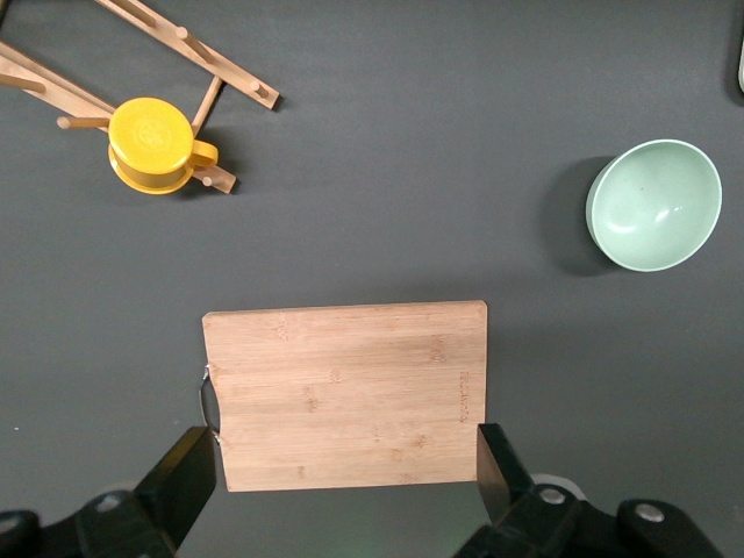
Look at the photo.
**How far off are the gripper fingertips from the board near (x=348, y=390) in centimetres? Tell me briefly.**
About 38.8 cm from the board near (x=348, y=390).

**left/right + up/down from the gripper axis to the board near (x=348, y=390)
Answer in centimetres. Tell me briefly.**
You'd move 2.4 cm left and 9.9 cm down.

